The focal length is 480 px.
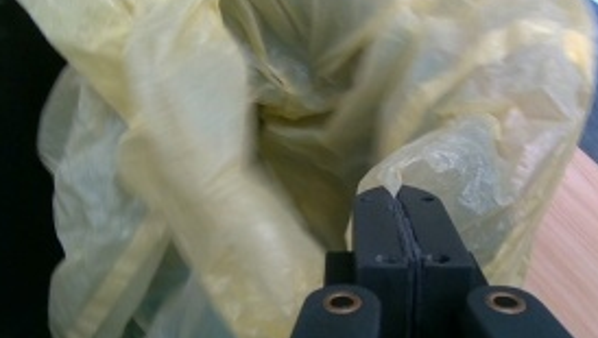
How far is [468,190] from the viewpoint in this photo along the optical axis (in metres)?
0.137

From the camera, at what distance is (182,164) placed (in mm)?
170

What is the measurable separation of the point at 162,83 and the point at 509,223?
0.416 ft

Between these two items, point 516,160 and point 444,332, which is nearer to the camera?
point 444,332

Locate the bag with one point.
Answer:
[326,77]

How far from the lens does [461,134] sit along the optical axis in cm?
15.0

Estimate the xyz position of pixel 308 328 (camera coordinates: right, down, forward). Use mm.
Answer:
(1, 22, 64)

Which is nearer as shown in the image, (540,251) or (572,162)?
(540,251)

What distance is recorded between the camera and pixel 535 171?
0.496 feet

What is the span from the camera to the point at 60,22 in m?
0.191

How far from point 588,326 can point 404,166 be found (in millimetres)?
355

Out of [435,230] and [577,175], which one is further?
[577,175]

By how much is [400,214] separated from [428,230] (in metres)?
0.011

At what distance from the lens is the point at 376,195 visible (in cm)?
11.6

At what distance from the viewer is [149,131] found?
170 mm

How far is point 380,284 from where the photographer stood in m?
0.078

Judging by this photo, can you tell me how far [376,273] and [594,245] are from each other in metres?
0.448

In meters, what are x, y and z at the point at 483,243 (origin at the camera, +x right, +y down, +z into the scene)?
(0.057, 0.023, 0.140)
